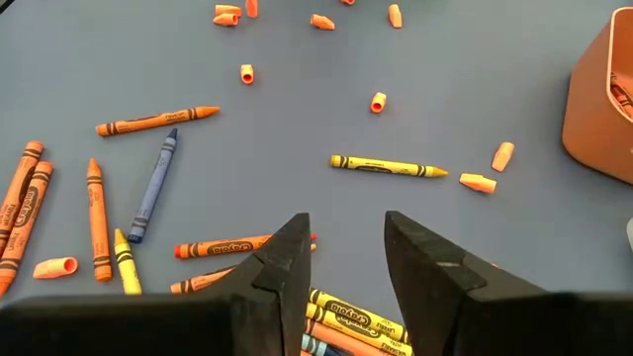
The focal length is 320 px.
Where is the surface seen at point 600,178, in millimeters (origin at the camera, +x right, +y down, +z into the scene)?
(237, 0, 265)

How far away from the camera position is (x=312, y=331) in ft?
0.620

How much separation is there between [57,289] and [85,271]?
16 mm

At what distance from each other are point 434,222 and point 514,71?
201 mm

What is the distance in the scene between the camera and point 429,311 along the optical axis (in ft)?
0.237

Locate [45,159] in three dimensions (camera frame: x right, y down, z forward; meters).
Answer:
(-0.197, -0.014, 0.233)

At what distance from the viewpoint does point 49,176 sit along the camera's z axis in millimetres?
226

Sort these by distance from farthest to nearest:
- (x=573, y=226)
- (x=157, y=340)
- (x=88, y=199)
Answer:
1. (x=573, y=226)
2. (x=88, y=199)
3. (x=157, y=340)

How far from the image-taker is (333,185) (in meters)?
0.242

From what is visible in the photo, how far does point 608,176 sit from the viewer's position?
0.877 feet

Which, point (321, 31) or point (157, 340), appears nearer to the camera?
point (157, 340)

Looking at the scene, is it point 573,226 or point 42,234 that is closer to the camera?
point 42,234

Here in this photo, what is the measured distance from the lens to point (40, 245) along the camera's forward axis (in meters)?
0.204

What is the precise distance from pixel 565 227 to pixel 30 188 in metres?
0.382

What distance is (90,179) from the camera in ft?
0.724

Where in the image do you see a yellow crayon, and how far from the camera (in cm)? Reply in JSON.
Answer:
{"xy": [385, 167], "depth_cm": 24.8}

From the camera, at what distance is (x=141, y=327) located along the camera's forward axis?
3.5 centimetres

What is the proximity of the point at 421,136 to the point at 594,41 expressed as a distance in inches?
7.43
